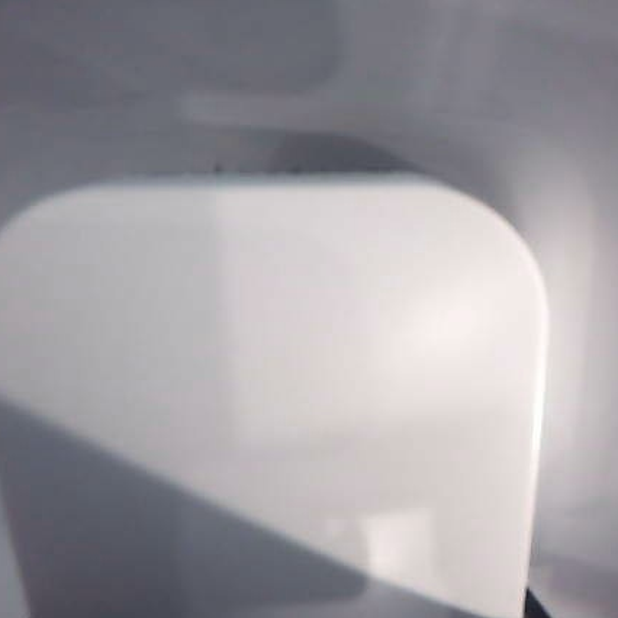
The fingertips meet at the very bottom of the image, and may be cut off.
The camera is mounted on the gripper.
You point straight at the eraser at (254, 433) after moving 0 cm to the left and 3 cm up.
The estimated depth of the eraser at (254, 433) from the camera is 8 cm.
